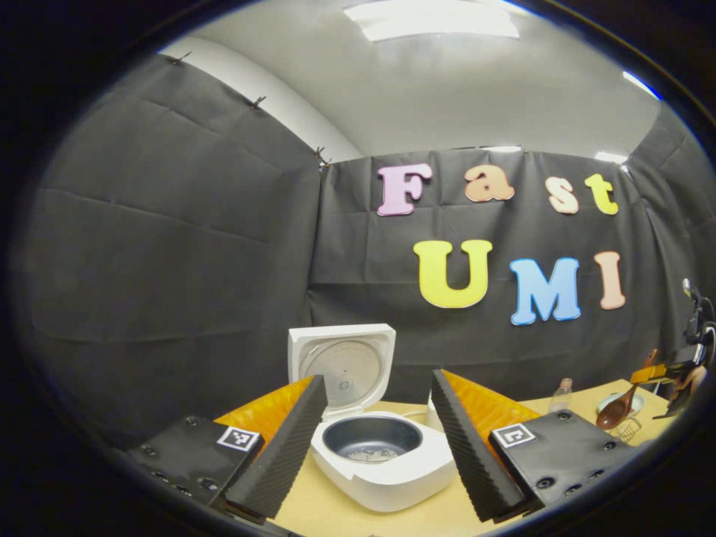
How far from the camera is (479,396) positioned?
9.6 cm

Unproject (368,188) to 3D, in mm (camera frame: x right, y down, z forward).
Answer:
(51, -513, 1273)

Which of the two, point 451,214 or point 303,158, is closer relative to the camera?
point 451,214

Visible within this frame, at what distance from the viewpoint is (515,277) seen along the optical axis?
33.17 inches

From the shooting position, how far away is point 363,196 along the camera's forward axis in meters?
1.27

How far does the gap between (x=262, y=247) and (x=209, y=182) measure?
1.335 ft

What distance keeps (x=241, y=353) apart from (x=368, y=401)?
0.56 m

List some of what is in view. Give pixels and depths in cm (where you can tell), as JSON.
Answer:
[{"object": "wire chopstick holder", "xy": [629, 429]}, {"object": "dark inner pot", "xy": [371, 438], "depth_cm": 49.4}, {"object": "white rice cooker", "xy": [385, 465]}]

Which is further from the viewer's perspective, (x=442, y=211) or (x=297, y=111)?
(x=297, y=111)

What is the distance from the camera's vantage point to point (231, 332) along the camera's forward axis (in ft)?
2.59

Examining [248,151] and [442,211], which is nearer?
[248,151]

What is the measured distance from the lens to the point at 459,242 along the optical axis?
0.99 meters

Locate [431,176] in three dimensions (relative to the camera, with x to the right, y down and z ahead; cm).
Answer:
(38.3, -56.2, 114.1)

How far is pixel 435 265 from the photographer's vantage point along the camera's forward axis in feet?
3.27

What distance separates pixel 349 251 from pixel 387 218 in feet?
0.89

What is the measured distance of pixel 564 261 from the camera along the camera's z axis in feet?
2.49

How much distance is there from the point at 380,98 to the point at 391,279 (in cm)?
245.7

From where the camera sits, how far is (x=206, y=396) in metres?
0.61
